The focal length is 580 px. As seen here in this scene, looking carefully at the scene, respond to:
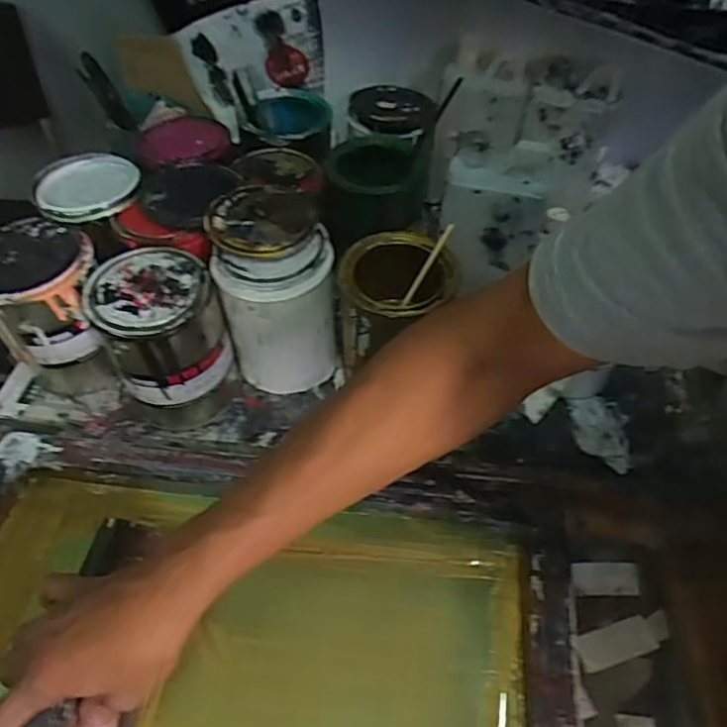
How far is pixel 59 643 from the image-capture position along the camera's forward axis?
33.3cm

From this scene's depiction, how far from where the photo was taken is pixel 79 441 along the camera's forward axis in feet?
1.786

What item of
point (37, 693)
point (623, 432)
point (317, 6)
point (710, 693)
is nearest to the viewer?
point (37, 693)

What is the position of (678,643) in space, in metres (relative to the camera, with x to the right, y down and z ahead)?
(0.249, 0.221, 0.461)

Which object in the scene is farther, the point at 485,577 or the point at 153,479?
the point at 153,479

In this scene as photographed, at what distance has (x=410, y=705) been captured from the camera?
0.414 m

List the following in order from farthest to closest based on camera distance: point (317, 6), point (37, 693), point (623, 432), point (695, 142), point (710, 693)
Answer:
1. point (317, 6)
2. point (623, 432)
3. point (710, 693)
4. point (37, 693)
5. point (695, 142)

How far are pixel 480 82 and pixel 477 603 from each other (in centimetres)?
52.0

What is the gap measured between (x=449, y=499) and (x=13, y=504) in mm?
392

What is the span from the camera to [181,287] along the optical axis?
0.512m

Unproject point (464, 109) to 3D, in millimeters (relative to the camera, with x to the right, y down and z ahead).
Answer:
(109, -276, 636)

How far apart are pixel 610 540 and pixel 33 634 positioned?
0.451m

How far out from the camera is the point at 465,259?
58.7 centimetres

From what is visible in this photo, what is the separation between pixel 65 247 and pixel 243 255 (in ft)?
0.578

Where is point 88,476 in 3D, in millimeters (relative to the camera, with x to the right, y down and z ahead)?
(-253, 104, 537)

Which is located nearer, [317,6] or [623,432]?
[623,432]

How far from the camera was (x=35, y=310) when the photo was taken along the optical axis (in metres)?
0.533

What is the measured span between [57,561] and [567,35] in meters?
0.681

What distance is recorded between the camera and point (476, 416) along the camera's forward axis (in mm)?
351

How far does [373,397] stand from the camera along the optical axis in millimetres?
337

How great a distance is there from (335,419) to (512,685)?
0.235m

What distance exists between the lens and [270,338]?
1.810 feet
